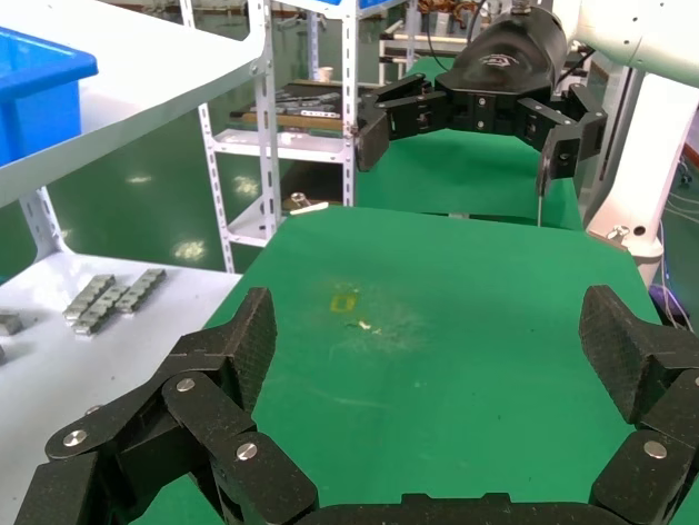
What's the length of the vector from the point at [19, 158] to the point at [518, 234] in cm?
70.0 cm
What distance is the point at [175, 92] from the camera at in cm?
50.9 cm
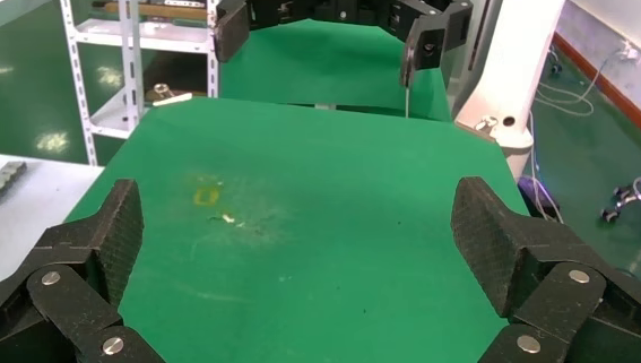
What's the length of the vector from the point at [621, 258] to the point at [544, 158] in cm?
67.5 cm
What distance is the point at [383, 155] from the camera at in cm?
78.4 cm
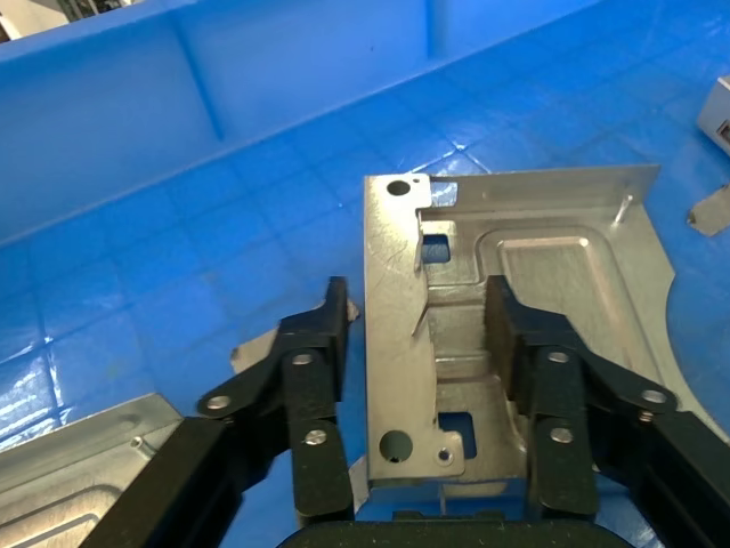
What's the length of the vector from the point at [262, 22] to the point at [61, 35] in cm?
8.6 cm
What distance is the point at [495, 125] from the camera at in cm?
27.7 cm
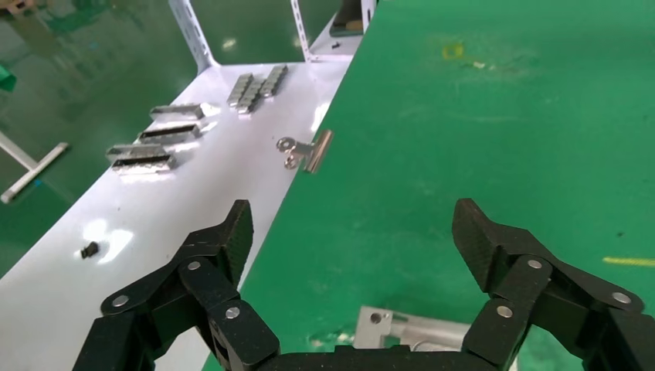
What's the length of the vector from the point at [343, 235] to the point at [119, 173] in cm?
52.5 cm
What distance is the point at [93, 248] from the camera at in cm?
51.9 cm
